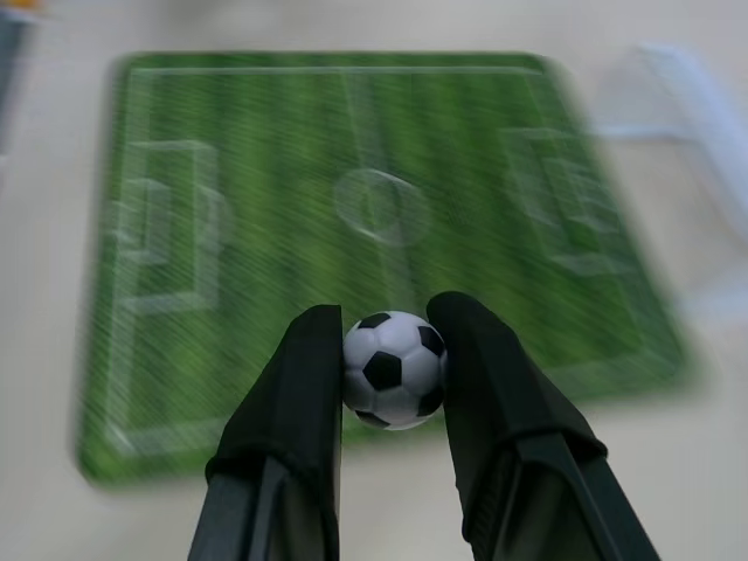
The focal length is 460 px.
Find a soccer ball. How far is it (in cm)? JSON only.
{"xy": [394, 369], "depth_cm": 8.1}
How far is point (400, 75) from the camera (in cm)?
26.3
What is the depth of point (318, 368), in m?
0.071
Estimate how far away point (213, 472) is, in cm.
6.1
